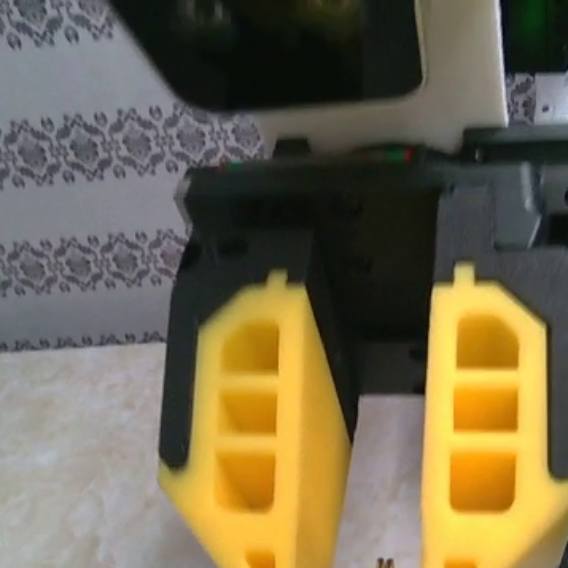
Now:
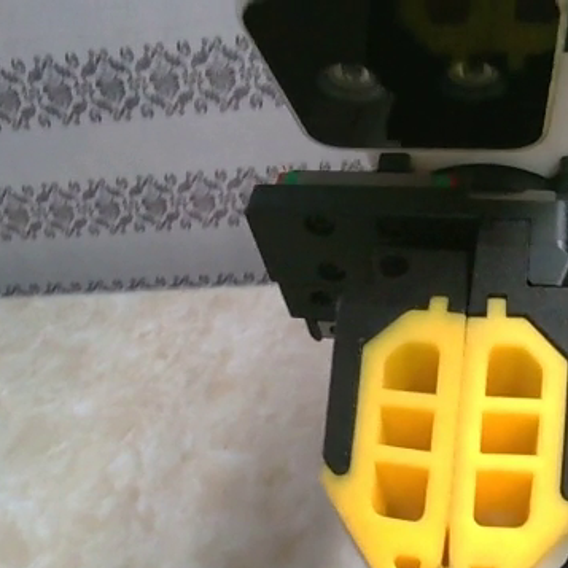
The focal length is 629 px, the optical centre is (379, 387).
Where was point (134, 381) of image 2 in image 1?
[99, 431]
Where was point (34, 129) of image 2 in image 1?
[7, 190]
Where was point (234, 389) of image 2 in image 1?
hidden
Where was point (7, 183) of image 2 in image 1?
out of view
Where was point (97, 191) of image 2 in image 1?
[69, 249]
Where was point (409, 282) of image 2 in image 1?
moved
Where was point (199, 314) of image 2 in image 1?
hidden
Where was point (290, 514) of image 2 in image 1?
hidden
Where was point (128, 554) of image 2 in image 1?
out of view
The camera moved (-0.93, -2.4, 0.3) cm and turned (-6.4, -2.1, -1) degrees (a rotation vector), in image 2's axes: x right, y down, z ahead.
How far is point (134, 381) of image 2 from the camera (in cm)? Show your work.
In image 1: (99, 431)
Lens distortion: small
Corrected for the turn = (99, 431) rotated by (6.4, 2.1, 1) degrees = (126, 356)
Shift in y = 356 - 381 = -25 px
Pixels from centre = 356 - 387 = -31 px
Depth = (focal length * move down - pixels from centre * move ahead) / shift = (629 * (-2.4) - (-31) * 0.3) / (-25) = (-1509.6 - (-9.3)) / (-25) = -1500.3 / (-25) = 60.0 cm
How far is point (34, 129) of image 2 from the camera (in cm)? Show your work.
In image 1: (7, 190)
Lens distortion: small
Corrected for the turn = (7, 190) rotated by (6.4, 2.1, 1) degrees = (27, 108)
Shift in y = 108 - 129 = -21 px
Pixels from centre = 108 - 387 = -279 px
Depth = (focal length * move down - pixels from centre * move ahead) / shift = (629 * (-2.4) - (-279) * 0.3) / (-21) = (-1509.6 - (-83.7)) / (-21) = -1425.9 / (-21) = 67.9 cm
